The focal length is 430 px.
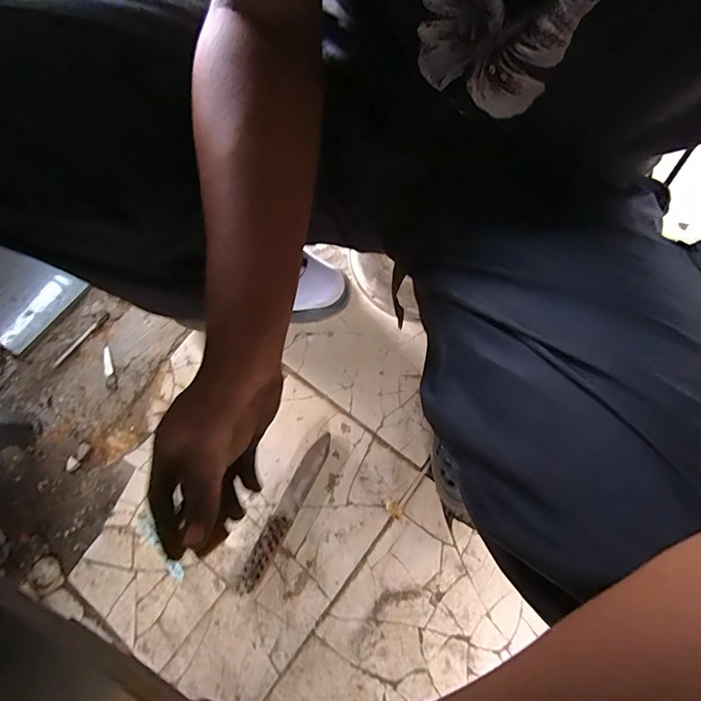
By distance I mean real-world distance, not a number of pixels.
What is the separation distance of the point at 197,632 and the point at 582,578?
1.744 ft

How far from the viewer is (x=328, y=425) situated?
608mm

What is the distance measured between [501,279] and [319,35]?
22.7 centimetres

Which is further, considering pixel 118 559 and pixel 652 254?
pixel 118 559

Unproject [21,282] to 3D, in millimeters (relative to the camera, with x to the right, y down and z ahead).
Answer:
(-533, -110, 699)

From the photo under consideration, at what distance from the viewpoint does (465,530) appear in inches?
22.27

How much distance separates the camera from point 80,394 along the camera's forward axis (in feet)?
2.122

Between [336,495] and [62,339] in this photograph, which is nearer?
[336,495]

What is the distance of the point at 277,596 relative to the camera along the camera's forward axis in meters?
0.545

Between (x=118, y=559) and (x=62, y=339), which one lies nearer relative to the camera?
(x=118, y=559)

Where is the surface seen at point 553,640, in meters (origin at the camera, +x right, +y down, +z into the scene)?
(0.073, 0.104, 0.155)

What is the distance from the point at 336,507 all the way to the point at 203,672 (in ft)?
0.806

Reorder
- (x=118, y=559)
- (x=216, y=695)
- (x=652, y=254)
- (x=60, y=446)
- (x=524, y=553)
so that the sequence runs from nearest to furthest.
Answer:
(x=524, y=553) < (x=652, y=254) < (x=216, y=695) < (x=118, y=559) < (x=60, y=446)

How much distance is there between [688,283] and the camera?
0.814 feet

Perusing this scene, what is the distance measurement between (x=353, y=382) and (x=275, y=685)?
38.1 centimetres

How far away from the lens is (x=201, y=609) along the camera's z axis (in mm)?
542

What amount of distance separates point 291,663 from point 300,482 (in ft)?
0.689

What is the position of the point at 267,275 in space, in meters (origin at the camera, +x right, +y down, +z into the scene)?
(-0.060, -0.054, 0.314)

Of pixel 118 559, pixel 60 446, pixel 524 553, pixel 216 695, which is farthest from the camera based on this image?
pixel 60 446

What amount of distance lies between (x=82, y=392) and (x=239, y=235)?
49.7cm

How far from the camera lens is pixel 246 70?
0.289 m

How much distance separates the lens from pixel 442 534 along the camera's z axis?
56.2 cm

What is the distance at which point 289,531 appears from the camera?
0.566 m
